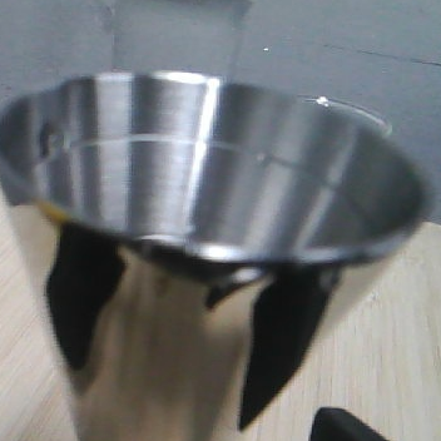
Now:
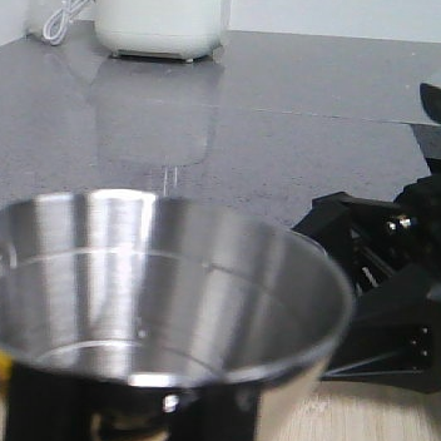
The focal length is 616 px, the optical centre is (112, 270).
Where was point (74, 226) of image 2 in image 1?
moved
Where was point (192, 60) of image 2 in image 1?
out of view
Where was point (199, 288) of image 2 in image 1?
moved
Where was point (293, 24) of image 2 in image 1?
out of view
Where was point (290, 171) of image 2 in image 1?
[324, 94]
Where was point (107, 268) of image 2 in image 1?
moved
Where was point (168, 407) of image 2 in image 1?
moved
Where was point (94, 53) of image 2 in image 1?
out of view
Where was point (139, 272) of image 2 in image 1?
moved
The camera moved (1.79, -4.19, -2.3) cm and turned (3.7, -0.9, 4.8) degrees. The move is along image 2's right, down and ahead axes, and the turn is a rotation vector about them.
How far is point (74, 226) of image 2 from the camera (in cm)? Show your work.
Match in image 1: it moved, so can't triangulate
Depth by eye ≈ 11.5 cm
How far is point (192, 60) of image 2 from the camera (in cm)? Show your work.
Match in image 1: out of view, so can't triangulate
Depth by eye ≈ 98.9 cm
